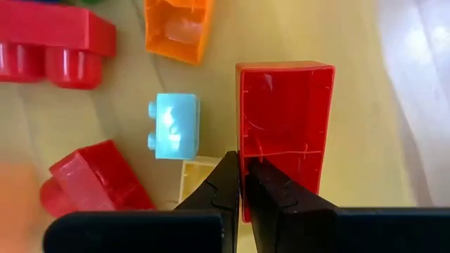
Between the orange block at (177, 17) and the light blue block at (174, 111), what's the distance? About 2.0 inches.
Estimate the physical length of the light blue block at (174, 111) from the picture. About 1.2 inches.
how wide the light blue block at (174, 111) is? About 0.8 inches.
